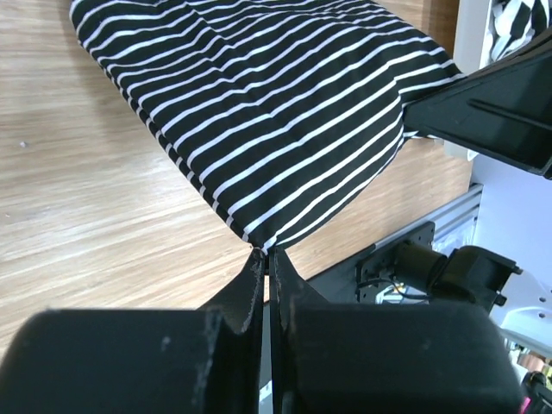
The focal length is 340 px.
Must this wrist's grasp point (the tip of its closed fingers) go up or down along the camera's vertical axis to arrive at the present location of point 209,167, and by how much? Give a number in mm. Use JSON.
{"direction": "up", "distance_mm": 36}

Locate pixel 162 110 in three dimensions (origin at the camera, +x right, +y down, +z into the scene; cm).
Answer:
(-5.2, -4.5, 15.5)

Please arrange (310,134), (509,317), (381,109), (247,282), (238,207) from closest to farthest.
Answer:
1. (247,282)
2. (238,207)
3. (310,134)
4. (381,109)
5. (509,317)

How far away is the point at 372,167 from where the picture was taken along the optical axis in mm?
184

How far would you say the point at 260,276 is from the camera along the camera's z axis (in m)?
0.104

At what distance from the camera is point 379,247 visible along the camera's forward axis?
1.588 feet

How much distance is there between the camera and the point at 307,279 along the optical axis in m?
0.403

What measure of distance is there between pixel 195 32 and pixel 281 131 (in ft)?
0.260

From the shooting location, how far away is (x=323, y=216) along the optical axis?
0.541 ft

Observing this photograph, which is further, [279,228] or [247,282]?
[279,228]

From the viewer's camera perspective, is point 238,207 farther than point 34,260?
No

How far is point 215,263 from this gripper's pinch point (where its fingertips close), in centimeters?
16.9

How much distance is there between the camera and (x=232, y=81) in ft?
0.550

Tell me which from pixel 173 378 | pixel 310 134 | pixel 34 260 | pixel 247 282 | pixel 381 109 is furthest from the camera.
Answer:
pixel 34 260

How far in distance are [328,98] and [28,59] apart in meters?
0.167

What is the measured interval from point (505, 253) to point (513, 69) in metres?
0.654

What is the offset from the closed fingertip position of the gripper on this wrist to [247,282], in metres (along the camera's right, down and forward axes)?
(-0.005, 0.003, -0.052)

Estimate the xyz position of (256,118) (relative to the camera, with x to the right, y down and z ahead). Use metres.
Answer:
(-0.009, -0.042, 0.159)

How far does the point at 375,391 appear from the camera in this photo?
2.9 cm

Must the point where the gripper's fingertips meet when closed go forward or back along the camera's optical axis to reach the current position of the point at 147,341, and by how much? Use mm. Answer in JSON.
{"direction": "back", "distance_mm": 118}

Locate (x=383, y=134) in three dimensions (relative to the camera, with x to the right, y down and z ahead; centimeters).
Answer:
(5.9, -4.1, 18.6)

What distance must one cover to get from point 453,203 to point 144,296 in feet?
1.819

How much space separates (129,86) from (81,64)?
67mm

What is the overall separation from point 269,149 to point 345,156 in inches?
1.61

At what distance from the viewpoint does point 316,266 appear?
1.332 ft

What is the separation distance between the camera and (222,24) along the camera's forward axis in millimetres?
188
